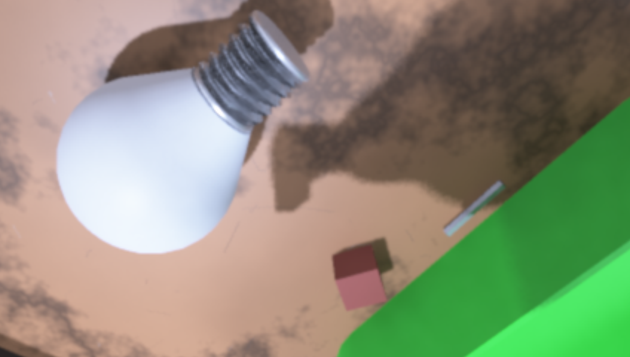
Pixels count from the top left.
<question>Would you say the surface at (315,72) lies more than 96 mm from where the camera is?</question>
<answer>Yes.</answer>
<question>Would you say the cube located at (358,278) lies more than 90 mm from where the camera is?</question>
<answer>Yes.</answer>
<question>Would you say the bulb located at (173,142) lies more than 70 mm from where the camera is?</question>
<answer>Yes.</answer>
